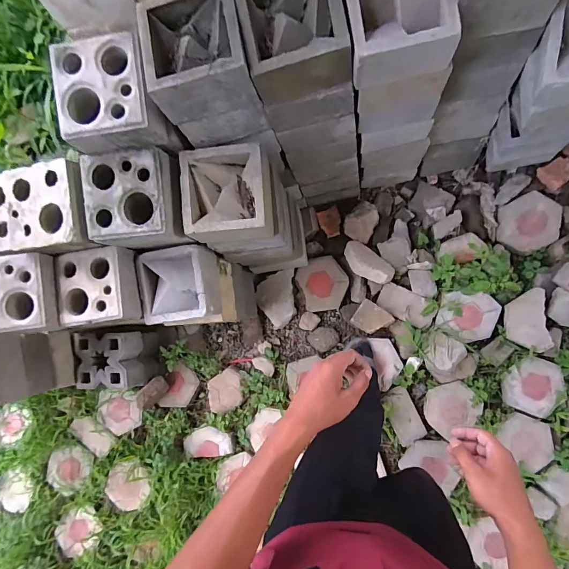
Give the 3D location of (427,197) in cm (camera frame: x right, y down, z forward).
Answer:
(53.5, -31.6, 132.1)

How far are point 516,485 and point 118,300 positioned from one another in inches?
38.31

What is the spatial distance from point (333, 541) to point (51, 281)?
1.007 metres

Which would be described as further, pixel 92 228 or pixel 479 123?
pixel 479 123

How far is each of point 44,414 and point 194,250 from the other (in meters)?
1.072

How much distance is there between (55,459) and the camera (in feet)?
4.804

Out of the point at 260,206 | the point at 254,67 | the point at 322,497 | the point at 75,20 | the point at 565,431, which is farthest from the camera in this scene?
the point at 565,431

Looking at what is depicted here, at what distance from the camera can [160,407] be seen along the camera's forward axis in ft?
4.847

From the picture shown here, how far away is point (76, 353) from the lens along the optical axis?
1.342 metres

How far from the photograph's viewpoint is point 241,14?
0.766m

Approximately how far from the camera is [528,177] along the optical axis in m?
1.222

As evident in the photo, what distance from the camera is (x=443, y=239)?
1.272 metres

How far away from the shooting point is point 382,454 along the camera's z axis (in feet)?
4.218

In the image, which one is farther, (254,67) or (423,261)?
(423,261)

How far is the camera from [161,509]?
127.0 centimetres

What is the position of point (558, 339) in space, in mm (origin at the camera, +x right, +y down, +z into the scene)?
(978, 199, 1165)

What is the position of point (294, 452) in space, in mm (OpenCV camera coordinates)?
(12, 198, 398)

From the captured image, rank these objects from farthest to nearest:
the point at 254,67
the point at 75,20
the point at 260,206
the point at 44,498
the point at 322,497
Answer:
the point at 44,498 → the point at 75,20 → the point at 260,206 → the point at 254,67 → the point at 322,497

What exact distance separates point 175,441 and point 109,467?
29.2cm

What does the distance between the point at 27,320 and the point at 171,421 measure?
0.650 metres

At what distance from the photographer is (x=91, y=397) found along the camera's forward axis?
58.87 inches

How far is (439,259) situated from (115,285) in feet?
3.398

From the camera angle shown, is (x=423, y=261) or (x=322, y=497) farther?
(x=423, y=261)
